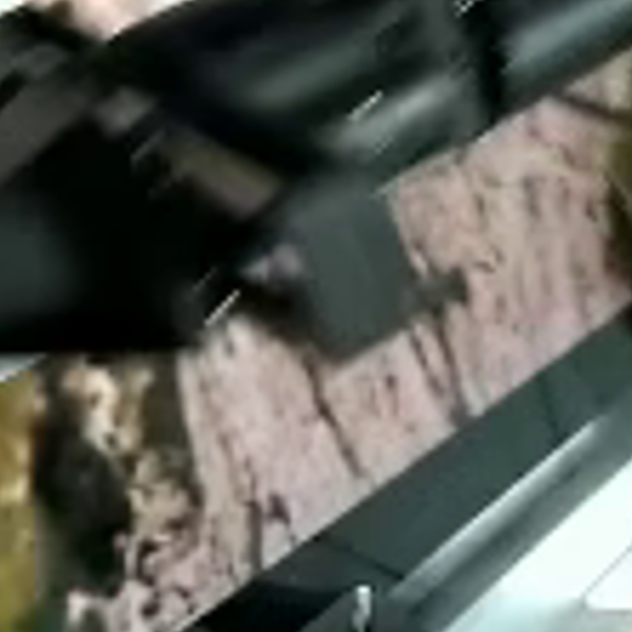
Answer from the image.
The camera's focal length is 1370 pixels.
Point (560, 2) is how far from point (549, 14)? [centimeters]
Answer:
around 0.4 centimetres
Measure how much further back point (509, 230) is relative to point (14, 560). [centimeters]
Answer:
around 23.3 centimetres
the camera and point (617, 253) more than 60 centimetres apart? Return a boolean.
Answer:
true
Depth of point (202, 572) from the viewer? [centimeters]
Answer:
around 52.0 centimetres
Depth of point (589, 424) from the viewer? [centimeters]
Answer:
around 72.4 centimetres
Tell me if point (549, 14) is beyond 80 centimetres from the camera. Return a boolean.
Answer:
false
